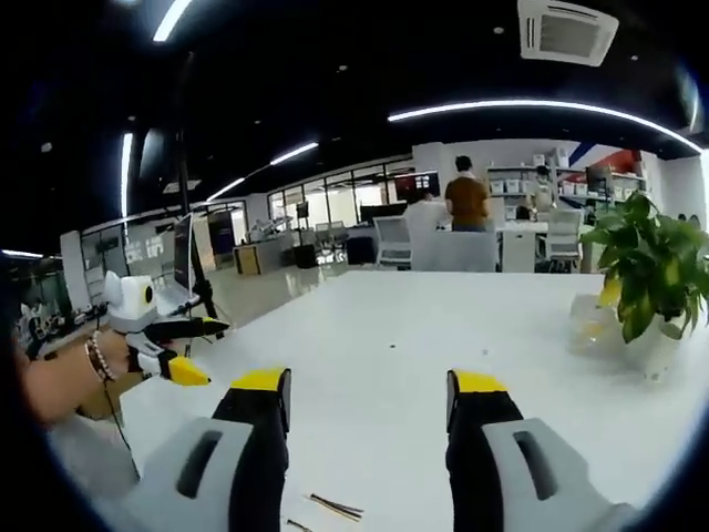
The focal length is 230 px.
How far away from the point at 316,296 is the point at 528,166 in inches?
203.11

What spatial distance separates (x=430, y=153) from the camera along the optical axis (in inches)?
196.36

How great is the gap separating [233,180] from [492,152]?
630.1cm

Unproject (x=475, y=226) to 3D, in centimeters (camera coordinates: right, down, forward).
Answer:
(109.4, -42.3, 206.3)

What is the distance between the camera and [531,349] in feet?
1.268

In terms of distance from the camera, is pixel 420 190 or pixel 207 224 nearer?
pixel 420 190

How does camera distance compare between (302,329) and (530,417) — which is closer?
(530,417)

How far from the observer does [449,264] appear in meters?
1.172

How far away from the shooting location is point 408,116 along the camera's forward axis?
11.636 feet

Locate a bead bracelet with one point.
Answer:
(101,357)

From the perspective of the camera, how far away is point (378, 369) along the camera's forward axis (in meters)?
0.440

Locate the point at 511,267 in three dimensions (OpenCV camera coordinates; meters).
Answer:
(1.711, -0.030, 2.322)

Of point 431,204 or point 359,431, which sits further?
point 431,204

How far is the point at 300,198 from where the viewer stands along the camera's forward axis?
5.918 meters

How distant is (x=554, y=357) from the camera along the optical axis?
33.5 centimetres

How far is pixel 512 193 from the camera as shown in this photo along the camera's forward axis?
402.1cm

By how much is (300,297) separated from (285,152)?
465.4cm

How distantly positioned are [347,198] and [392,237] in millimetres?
3778
